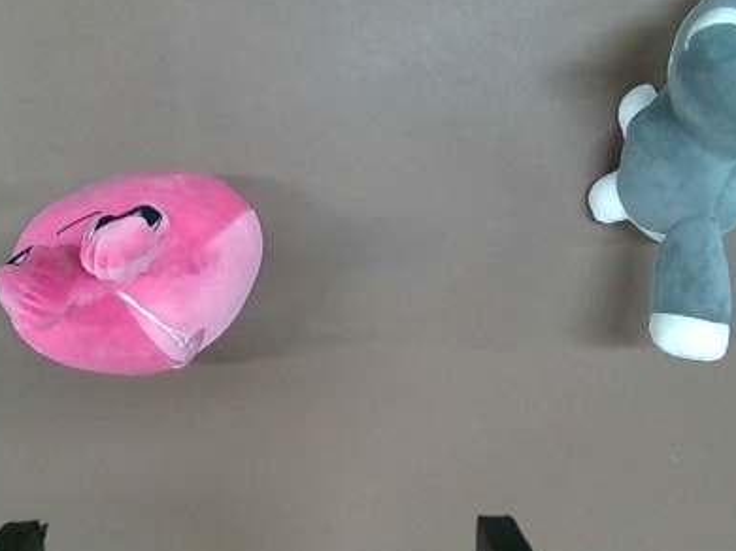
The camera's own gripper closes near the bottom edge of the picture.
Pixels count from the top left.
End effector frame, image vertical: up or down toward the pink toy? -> up
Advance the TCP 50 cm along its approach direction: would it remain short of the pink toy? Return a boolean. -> false
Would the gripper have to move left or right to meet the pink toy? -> left
